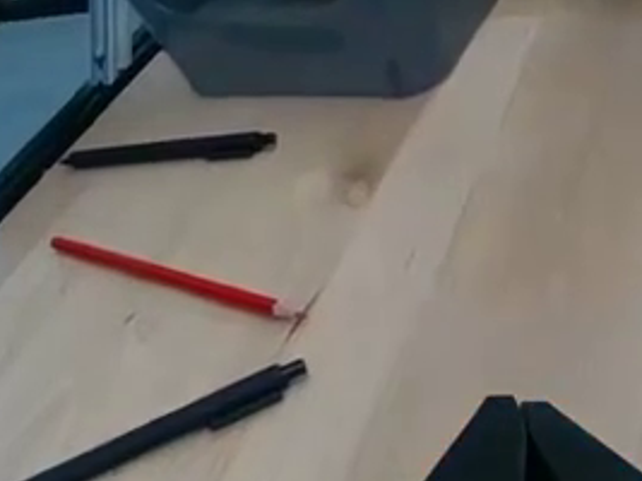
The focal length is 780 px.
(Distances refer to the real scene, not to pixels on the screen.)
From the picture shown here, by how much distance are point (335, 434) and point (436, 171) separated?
0.467ft

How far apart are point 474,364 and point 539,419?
0.602 feet

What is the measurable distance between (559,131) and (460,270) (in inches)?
3.65

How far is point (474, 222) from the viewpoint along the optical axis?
0.329 meters

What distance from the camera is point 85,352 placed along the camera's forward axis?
14.32 inches

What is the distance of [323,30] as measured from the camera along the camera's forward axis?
418mm

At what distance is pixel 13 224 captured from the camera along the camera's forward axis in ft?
1.548

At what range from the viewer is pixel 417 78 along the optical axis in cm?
40.9

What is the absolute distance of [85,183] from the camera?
1.563 feet

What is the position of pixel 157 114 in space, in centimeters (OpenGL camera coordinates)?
(-9.6, 7.6, -50.8)

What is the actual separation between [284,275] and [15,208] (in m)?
0.209

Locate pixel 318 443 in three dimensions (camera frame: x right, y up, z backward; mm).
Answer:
(0, -72, -276)

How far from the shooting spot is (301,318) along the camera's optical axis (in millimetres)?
326

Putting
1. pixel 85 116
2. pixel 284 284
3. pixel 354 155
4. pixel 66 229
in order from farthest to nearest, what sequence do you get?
1. pixel 85 116
2. pixel 66 229
3. pixel 354 155
4. pixel 284 284

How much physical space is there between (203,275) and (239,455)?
0.357 ft

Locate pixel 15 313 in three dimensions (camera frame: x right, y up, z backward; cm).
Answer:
(-14.5, -3.7, -40.7)

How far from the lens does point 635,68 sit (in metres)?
0.364

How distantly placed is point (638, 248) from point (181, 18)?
0.976ft

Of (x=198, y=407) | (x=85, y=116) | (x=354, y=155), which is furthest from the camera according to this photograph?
(x=85, y=116)

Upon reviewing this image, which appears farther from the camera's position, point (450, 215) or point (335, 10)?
point (335, 10)

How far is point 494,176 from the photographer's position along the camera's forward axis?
1.133 ft

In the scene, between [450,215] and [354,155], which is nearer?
[450,215]

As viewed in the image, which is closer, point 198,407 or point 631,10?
point 198,407
